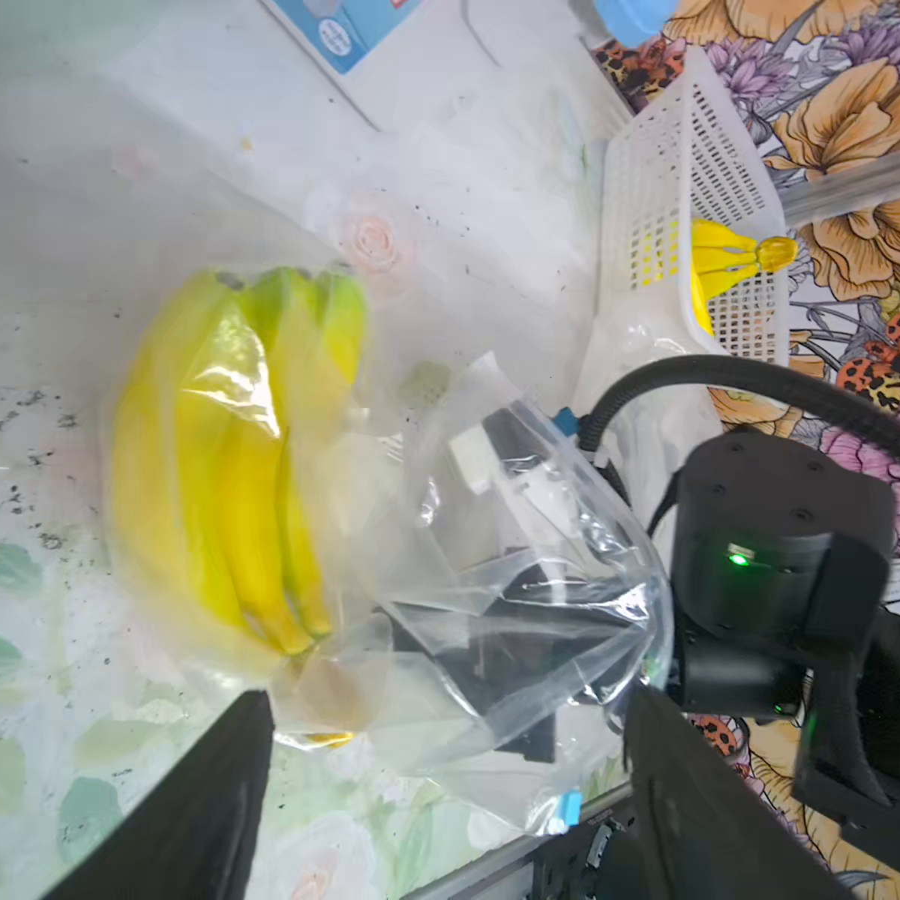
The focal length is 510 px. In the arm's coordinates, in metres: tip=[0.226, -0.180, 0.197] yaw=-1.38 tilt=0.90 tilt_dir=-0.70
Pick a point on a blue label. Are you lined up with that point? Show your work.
Blue label: at (353, 32)
Where the gripper would land if lowered straight down: (167, 569)
Offset right in the image: about 0.073 m
Offset up in the image: about 0.257 m
Image right, in the arm's axes = (cos(yaw), sin(yaw)) = (cos(-1.38), sin(-1.38)) = (0.190, -0.982)
Image up, in the arm's axes = (-sin(yaw), cos(yaw)) = (0.982, 0.190)
Move = offset right * image right + offset up * image up = 0.073 * (0.190, -0.982) + 0.257 * (0.982, 0.190) = (0.266, -0.023) m
New position = tip + move = (0.226, -0.180) + (0.266, -0.023) = (0.492, -0.203) m
Distance to move = sqrt(0.266^2 + (-0.023)^2) = 0.267 m
Lined up (within 0.02 m)? 0.267 >= 0.02, so no
